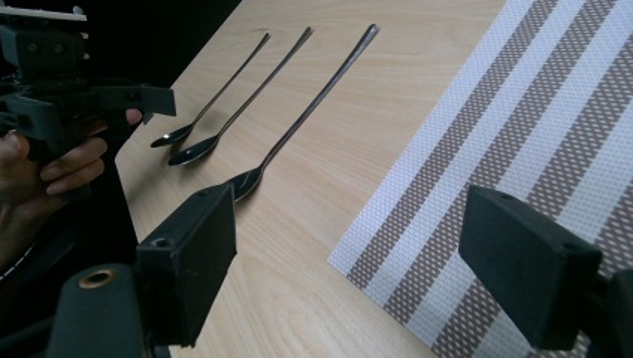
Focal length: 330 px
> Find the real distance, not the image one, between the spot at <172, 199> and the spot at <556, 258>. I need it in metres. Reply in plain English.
The distance separating the spot at <172, 199> and the spot at <556, 258> is roughly 0.293 m.
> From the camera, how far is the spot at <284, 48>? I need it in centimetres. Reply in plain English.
The spot at <284, 48> sits 32.6 cm from the camera.
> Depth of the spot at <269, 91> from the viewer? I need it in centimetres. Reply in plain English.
The estimated depth of the spot at <269, 91> from the camera is 29.2 cm.
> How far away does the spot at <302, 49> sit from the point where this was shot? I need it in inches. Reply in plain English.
The camera sees the spot at <302, 49> at a depth of 11.7 in.
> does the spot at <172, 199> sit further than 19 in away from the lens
Nope.
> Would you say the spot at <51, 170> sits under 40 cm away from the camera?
Yep.
